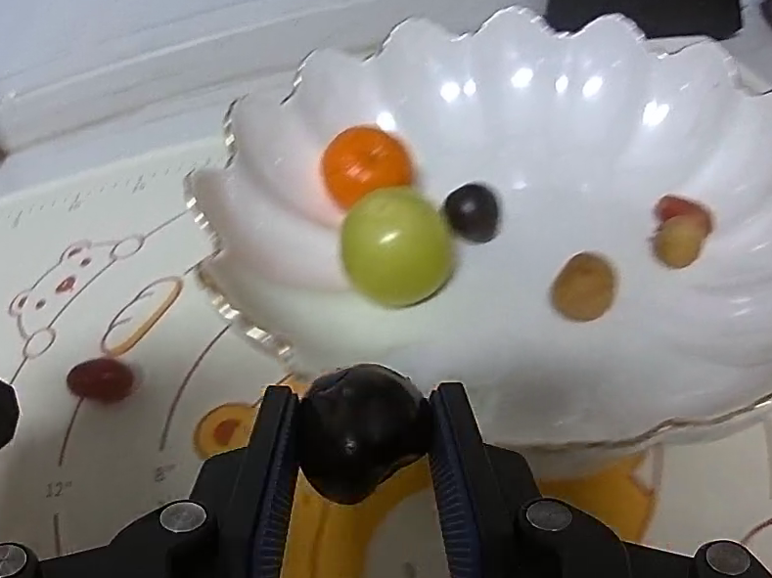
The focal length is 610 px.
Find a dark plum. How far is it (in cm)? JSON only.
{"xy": [361, 432], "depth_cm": 11.0}
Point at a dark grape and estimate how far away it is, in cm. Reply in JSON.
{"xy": [472, 212], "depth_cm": 27.3}
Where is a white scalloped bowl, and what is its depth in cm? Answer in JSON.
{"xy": [697, 334], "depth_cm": 21.9}
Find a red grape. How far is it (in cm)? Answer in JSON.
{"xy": [100, 380], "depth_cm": 24.4}
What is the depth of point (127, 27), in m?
0.453
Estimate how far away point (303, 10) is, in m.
0.475
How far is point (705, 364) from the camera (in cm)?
20.4
